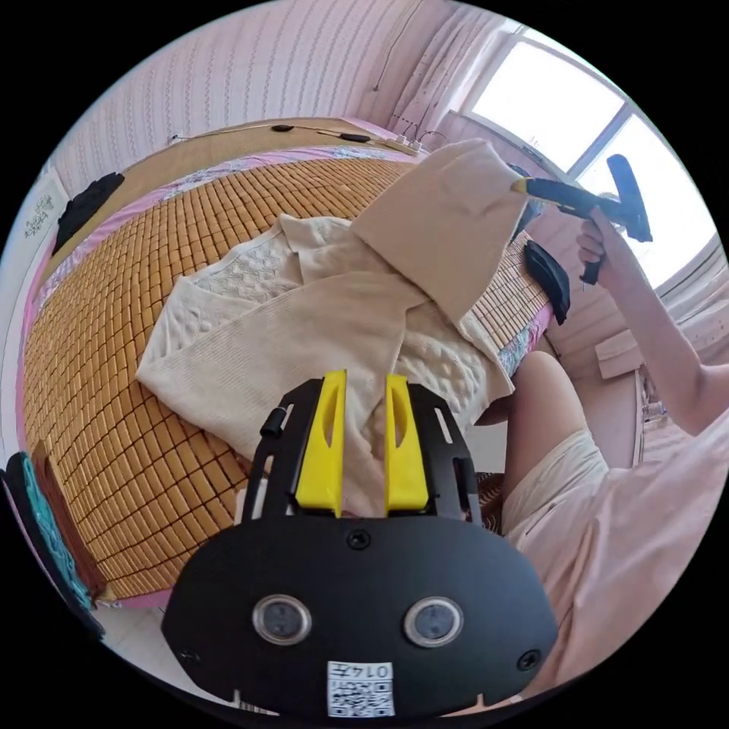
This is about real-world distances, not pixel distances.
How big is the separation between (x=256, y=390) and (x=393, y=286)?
269 millimetres

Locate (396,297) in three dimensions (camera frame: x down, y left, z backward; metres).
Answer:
(-0.123, -0.046, -0.340)

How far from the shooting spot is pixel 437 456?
0.074 m

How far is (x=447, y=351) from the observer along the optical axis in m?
0.342

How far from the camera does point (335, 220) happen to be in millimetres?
386

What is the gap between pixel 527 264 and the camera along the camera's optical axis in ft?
1.907

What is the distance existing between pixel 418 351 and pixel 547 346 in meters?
1.647

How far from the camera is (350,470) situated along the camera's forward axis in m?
0.250

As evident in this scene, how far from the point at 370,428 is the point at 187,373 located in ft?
0.838

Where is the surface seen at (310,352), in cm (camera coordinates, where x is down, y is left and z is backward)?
(-2.5, 7.6, -27.5)

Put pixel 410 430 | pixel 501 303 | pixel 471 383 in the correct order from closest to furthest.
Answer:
pixel 410 430
pixel 471 383
pixel 501 303

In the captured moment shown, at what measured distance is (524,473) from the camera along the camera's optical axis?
1.055ft

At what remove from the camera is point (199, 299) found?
25.9 cm

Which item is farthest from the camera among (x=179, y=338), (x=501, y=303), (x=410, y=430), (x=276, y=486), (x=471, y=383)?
(x=501, y=303)

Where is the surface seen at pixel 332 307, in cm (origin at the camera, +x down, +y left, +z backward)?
(-9.5, 5.4, -30.9)

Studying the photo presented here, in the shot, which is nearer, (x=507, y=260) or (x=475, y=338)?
(x=475, y=338)

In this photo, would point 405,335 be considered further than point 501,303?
No

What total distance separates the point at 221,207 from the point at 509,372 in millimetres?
783

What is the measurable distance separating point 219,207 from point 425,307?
53.5cm

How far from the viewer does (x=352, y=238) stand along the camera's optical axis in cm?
37.3

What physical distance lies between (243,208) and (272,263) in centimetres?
23.3

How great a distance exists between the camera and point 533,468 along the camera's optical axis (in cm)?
30.4

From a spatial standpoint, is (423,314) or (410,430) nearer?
(410,430)
